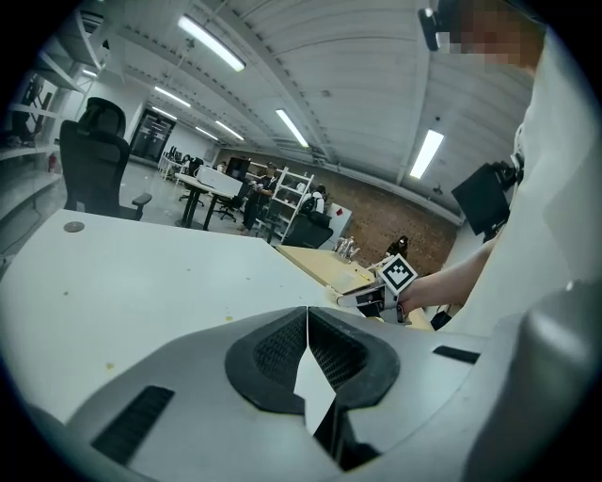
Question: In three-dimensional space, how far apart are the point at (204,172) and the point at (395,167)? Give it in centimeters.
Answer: Approximately 370.0 centimeters

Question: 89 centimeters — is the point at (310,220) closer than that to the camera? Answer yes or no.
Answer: No

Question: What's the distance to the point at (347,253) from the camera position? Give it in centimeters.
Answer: Approximately 121.0 centimeters

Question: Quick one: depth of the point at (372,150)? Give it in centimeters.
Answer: Approximately 259.4 centimeters

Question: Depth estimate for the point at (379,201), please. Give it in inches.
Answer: Approximately 134.5 inches

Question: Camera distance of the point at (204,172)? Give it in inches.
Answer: Approximately 67.6 inches

